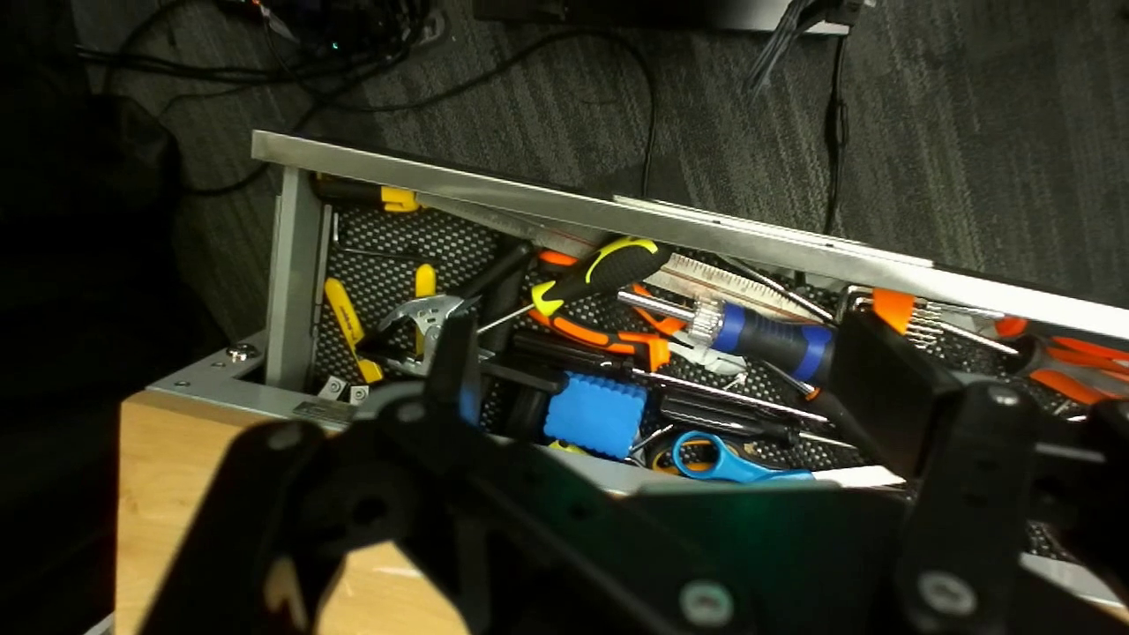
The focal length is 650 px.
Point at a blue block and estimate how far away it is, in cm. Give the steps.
Pixel: (594, 417)
Edges: (549, 402), (638, 424)
Span in the image = √((638 − 549)² + (424 − 402)²) = 92 px
Real span ≈ 6.5 cm
Depth = focal length × real span / span in the image = 650 × 6.5 / 92 = 45.9 cm
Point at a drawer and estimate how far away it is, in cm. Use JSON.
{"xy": [265, 376], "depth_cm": 46.6}
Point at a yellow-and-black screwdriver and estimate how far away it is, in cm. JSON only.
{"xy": [629, 258], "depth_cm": 41.0}
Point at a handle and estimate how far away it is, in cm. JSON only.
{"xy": [794, 347], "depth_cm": 44.4}
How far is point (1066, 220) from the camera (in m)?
0.99
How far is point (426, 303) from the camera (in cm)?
44.9
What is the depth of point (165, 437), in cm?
39.9
